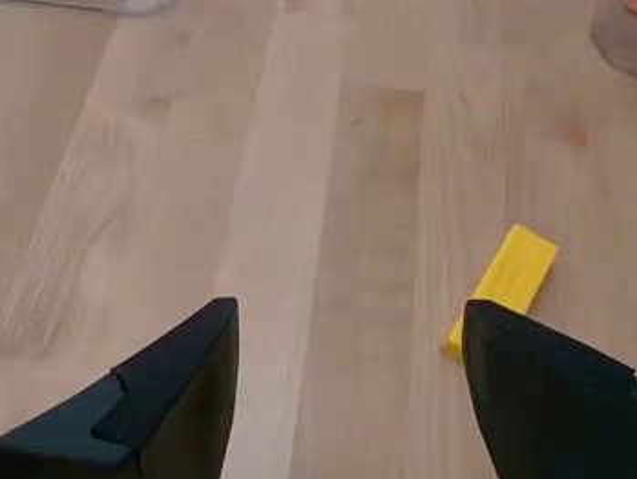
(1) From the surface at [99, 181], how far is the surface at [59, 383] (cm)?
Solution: 10.4 cm
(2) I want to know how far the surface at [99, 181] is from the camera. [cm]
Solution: 30.1 cm
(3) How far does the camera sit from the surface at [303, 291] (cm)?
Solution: 28.1 cm
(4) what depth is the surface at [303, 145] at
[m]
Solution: 0.321 m
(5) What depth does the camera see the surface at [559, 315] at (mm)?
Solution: 286 mm
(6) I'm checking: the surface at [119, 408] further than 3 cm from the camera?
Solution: yes
